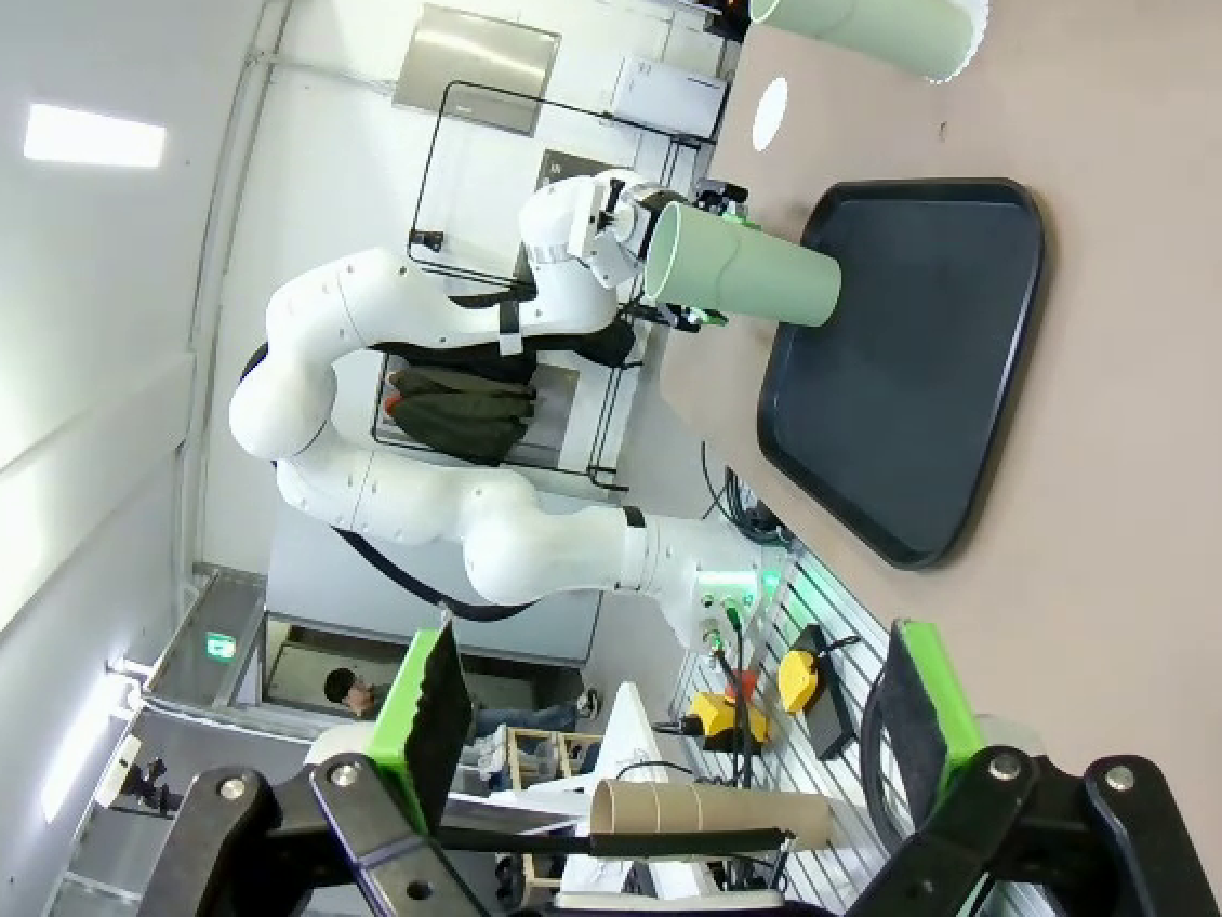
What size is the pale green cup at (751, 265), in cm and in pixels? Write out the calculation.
True size ≈ 16.8 cm
Edge pixels: (650, 248), (840, 281)
Size in pixels = √((840 − 650)² + (281 − 248)²) = 193 px
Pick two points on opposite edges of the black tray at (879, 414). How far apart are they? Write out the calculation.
True size ≈ 26.6 cm
Edge pixels: (850, 529), (942, 180)
Size in pixels = √((942 − 850)² + (529 − 180)²) = 361 px
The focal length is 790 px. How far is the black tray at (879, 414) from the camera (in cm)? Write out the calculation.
Distance = focal length × true size ÷ size in pixels = 790 × 26.6 ÷ 361 = 58.2 cm
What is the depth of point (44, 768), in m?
2.388
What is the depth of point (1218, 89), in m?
0.300
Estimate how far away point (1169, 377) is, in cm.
32.6
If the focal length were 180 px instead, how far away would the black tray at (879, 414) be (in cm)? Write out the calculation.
Distance = focal length × true size ÷ size in pixels = 180 × 26.6 ÷ 361 = 13.3 cm
